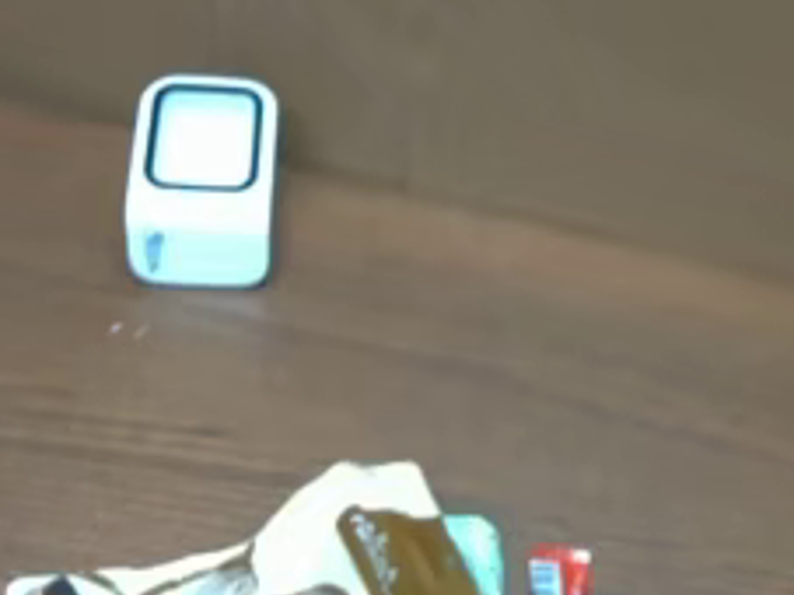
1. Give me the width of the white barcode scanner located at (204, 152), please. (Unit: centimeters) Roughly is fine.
9cm, roughly.
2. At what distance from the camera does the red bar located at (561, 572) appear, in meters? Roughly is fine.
Maybe 0.62m.
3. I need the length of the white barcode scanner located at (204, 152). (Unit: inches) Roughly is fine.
Around 6in, longest side.
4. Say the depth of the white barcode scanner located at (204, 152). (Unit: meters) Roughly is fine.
The white barcode scanner located at (204, 152) sits about 0.74m away.
